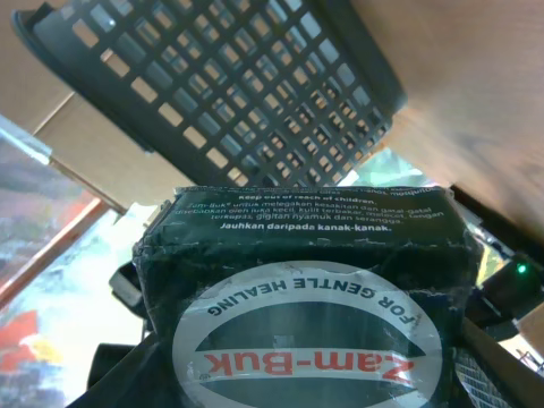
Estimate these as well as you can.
pixel column 121, row 202 observed depth	92.0 centimetres
distant one of pixel column 172, row 175, pixel column 372, row 320	Pixel column 172, row 175
line length pixel column 121, row 202 to the box at column 305, row 282	93.0 centimetres
depth of the box at column 305, row 282	6.7 centimetres
farther from camera (pixel column 51, row 42 vs pixel column 251, row 278)	Pixel column 51, row 42
